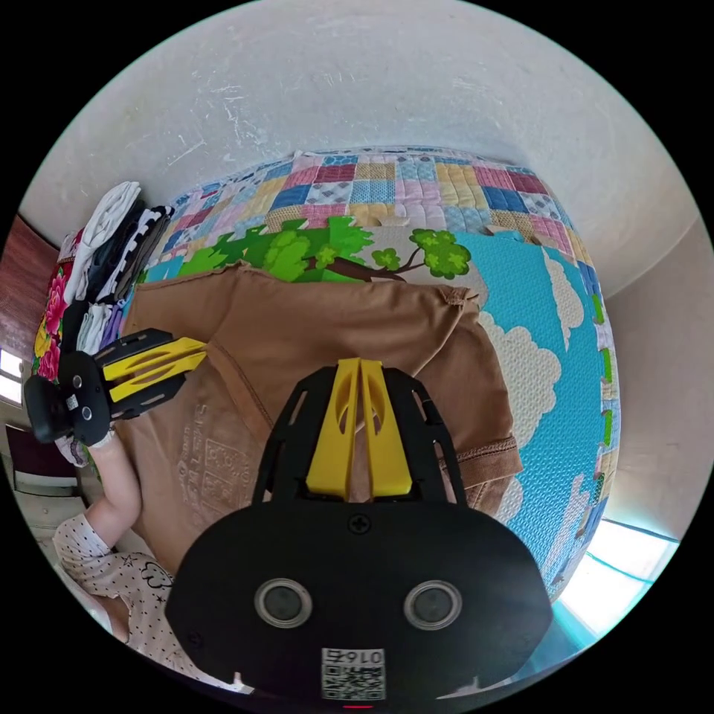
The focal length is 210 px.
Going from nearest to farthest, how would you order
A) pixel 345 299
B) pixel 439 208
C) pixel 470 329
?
1. pixel 470 329
2. pixel 345 299
3. pixel 439 208

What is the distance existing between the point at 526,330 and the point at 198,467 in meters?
0.528

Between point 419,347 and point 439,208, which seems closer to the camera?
point 419,347

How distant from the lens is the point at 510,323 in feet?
0.754

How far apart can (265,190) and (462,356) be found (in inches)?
23.69

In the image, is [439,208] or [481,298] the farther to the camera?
[439,208]

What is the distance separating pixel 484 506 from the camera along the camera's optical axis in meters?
0.178

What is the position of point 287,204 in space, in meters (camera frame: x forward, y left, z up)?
(0.366, 0.158, 0.344)

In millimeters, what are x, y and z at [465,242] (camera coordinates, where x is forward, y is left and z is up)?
(271, -166, 187)

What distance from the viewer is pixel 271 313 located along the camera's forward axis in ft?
0.910

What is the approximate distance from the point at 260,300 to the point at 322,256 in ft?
0.389

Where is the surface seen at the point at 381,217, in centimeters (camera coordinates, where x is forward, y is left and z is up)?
(31.8, -3.8, 25.5)

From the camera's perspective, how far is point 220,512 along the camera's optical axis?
0.231m

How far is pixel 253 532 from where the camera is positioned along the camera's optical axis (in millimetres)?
40

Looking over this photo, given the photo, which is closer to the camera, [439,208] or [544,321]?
[544,321]

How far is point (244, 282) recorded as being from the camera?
0.949 ft

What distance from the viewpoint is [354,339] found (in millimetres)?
247

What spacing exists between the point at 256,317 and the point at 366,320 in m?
0.162

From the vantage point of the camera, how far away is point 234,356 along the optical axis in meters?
0.278

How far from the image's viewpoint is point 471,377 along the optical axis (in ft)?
0.697

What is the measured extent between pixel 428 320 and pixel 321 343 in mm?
129

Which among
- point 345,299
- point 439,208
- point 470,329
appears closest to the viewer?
point 470,329

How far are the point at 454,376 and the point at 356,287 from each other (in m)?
0.163
